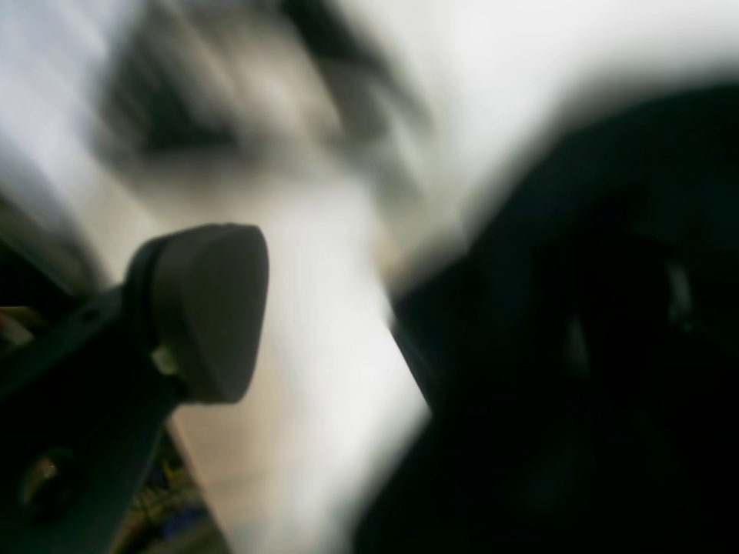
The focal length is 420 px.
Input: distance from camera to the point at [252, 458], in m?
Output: 0.242
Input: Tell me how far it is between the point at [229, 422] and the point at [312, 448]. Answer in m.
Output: 0.049
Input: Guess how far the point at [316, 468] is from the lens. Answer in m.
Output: 0.233
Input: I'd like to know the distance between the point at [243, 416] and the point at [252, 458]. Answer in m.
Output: 0.024
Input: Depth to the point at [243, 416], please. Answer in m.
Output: 0.241
